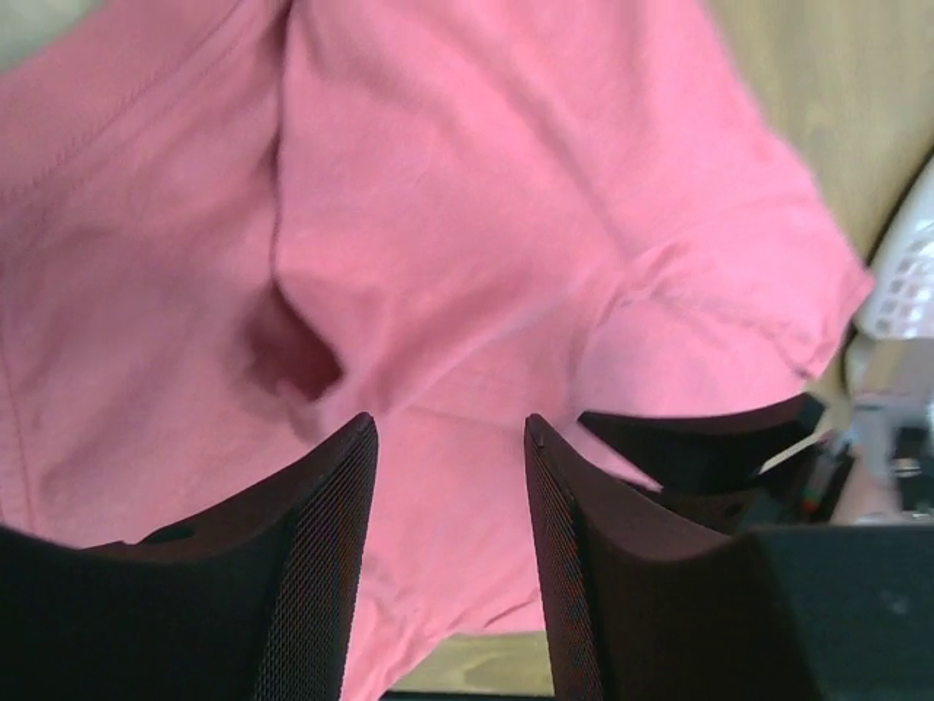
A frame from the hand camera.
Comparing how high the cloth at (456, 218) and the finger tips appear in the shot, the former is higher.
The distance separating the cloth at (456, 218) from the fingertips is 11.5 cm.
